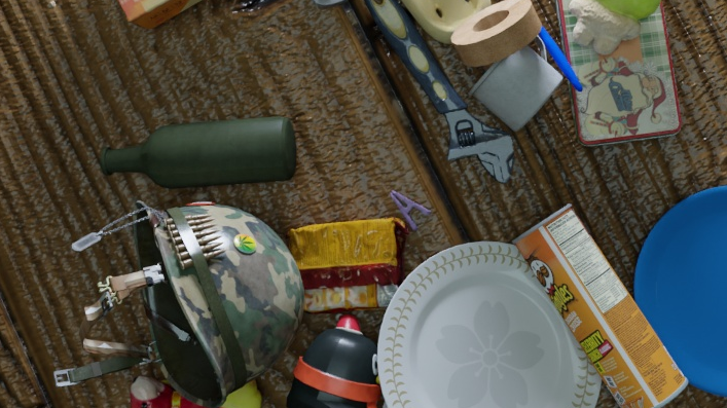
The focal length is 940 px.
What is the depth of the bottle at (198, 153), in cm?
103.3
